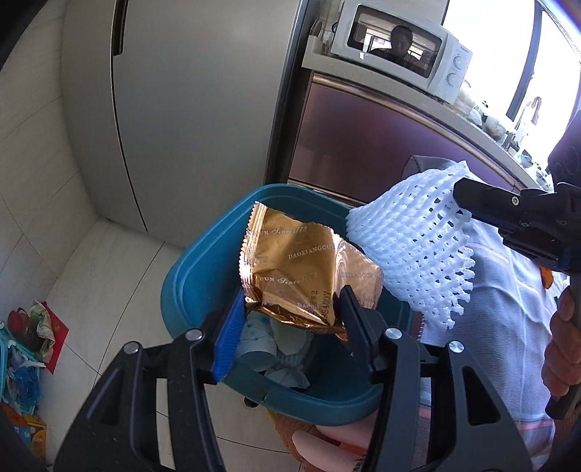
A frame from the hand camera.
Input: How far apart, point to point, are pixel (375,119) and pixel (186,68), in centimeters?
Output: Approximately 47.2 centimeters.
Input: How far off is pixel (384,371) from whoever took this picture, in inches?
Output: Approximately 2.4 inches.
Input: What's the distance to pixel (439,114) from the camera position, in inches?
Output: Approximately 16.1 inches.
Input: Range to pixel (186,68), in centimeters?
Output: Approximately 36.4 centimeters.
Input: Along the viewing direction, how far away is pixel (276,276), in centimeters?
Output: Approximately 11.6 centimeters.
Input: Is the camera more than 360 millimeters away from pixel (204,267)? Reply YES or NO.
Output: NO.
